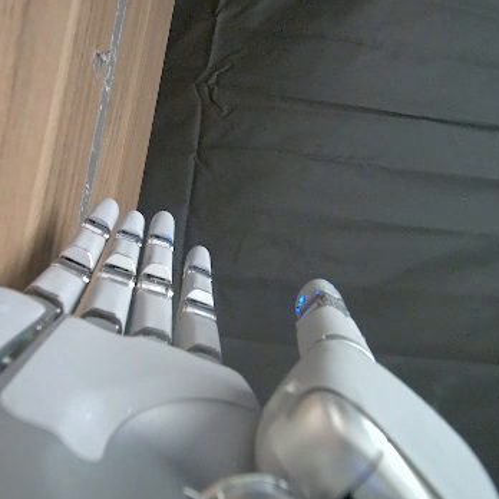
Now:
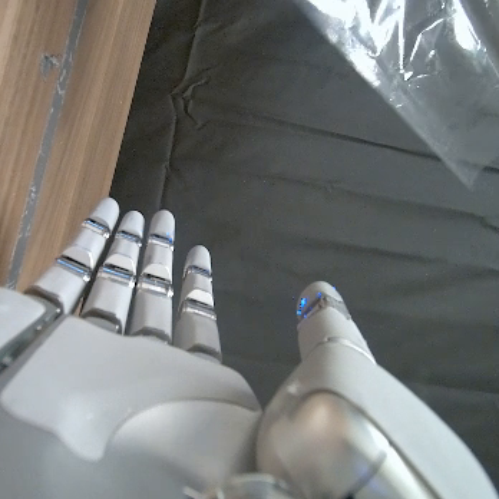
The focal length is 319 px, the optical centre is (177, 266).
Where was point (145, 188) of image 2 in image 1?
[175, 180]
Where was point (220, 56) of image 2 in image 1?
[243, 40]
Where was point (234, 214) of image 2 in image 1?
[265, 200]
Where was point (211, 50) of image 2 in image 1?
[234, 35]
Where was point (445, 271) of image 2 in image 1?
[489, 245]
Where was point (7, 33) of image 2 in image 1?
[71, 32]
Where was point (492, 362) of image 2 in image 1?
out of view
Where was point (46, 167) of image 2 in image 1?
[96, 163]
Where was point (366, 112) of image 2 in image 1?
[399, 85]
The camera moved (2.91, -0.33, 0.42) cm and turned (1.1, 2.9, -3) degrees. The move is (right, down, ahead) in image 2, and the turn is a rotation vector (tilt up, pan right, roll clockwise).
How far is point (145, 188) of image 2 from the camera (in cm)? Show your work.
Match in image 1: (175, 180)
Lens distortion: small, but non-square pixels can throw off triangulation
Depth ≈ 54.3 cm
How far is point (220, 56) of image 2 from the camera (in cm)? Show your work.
Match in image 1: (243, 40)
Lens distortion: small, but non-square pixels can throw off triangulation
Depth ≈ 56.4 cm
